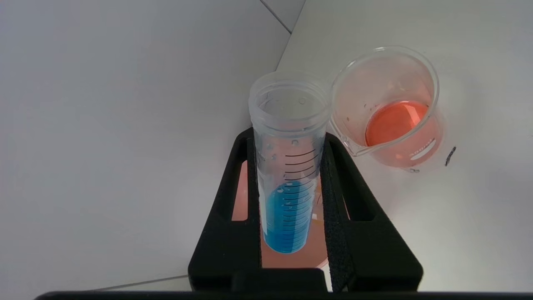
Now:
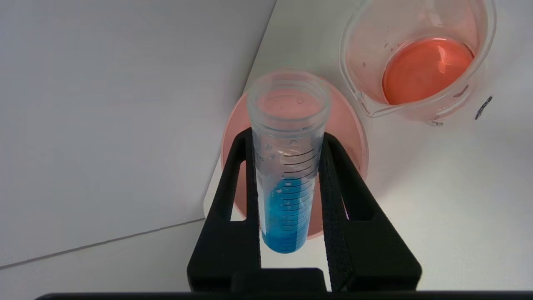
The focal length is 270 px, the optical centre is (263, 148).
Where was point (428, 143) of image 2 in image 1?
[408, 188]
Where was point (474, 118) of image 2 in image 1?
[444, 165]
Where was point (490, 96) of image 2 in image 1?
[454, 147]
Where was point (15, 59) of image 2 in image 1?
[61, 105]
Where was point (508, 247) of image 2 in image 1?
[491, 283]
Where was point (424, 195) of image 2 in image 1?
[410, 235]
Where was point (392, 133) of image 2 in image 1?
[377, 179]
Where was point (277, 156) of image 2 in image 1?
moved
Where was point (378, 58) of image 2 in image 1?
[360, 116]
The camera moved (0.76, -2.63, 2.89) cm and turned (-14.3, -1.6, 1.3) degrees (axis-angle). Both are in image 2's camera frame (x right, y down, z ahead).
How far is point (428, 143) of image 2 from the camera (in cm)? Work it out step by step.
In image 1: (408, 188)
Lens distortion: small
Corrected for the turn = (408, 188) rotated by (14.3, 1.6, -1.3) degrees = (417, 117)
Parallax in y = 117 - 143 = -26 px
Pixels from centre = 117 - 148 = -31 px
Depth = (focal length * move down - pixels from centre * move ahead) / parallax = (270 * (-2.63) - (-31) * 2.89) / (-26) = (-710.1 - (-89.59)) / (-26) = -620.51 / (-26) = 23.9 cm
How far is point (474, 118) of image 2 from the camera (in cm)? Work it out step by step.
In image 1: (444, 165)
Lens distortion: small
Corrected for the turn = (444, 165) rotated by (14.3, 1.6, -1.3) degrees = (458, 92)
Parallax in y = 92 - 118 = -26 px
Pixels from centre = 92 - 148 = -56 px
Depth = (focal length * move down - pixels from centre * move ahead) / parallax = (270 * (-2.63) - (-56) * 2.89) / (-26) = (-710.1 - (-161.84)) / (-26) = -548.26 / (-26) = 21.1 cm
